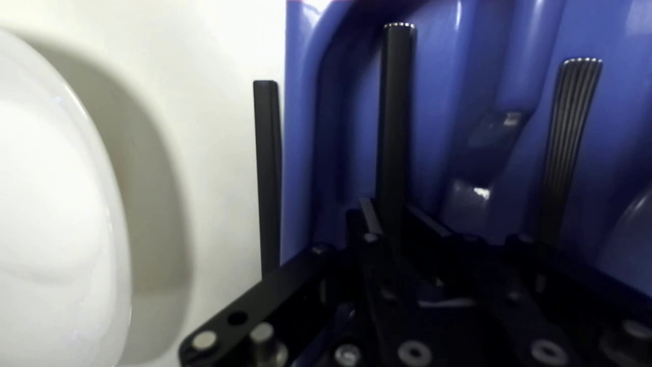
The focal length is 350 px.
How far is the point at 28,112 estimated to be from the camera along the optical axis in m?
0.192

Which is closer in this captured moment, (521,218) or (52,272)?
(521,218)

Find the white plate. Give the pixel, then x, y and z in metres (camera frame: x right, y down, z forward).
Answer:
[56, 204], at (-0.158, 0.013, 0.208)

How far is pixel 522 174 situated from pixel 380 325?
0.112m

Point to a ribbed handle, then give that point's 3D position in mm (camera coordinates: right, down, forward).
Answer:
[573,117], at (100, -26, 138)

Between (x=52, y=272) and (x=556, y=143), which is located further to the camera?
(x=52, y=272)

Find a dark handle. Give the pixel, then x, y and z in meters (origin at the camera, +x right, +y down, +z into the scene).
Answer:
(396,102), at (0.031, -0.033, 0.142)

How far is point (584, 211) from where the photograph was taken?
0.151 metres

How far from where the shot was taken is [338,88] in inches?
5.85

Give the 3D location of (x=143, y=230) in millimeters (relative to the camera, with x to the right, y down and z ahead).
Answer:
(-104, 28, 204)

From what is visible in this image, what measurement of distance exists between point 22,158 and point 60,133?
0.035m

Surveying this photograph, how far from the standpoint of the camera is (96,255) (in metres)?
0.212

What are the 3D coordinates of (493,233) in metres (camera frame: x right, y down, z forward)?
(0.082, 0.024, 0.166)

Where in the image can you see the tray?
[433, 76]

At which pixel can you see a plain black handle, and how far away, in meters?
(267, 168), 0.172 meters

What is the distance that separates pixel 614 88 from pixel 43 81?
0.253m

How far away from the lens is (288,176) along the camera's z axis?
0.127 m

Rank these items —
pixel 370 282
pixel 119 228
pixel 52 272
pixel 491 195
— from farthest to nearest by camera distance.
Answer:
1. pixel 52 272
2. pixel 119 228
3. pixel 491 195
4. pixel 370 282

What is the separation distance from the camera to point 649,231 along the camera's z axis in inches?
5.66

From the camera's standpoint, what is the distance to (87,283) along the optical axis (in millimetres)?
220

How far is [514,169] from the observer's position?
15.4 cm

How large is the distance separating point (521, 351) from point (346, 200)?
0.350 feet
